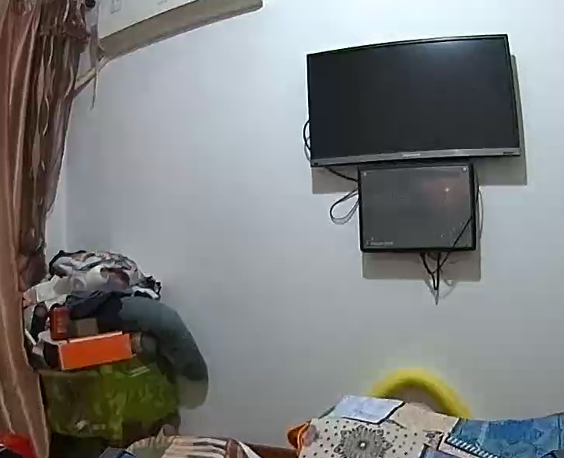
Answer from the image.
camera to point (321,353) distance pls 1.76 m from the camera.
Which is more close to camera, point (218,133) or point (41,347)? Point (41,347), by the look of it.
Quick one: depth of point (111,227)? I'd say 2.20 m.
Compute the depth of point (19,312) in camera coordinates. Somewhere near 1.81 m.
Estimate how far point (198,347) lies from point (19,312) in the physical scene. roughly 0.81 m
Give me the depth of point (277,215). 1.85 m or so.
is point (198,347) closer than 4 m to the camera yep
